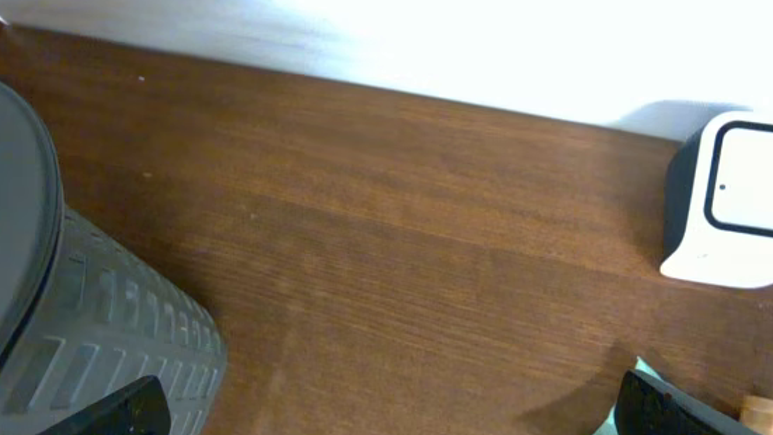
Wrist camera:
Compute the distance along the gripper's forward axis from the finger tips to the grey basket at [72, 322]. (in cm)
8.1 centimeters in the pointing direction.
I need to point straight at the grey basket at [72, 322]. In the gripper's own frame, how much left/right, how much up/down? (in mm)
The in-plane displacement from the gripper axis to the grey basket at [72, 322] amounts to 134 millimeters to the left and 41 millimeters down.
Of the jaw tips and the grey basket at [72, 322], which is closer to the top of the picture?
The grey basket at [72, 322] is closer to the top edge than the jaw tips.
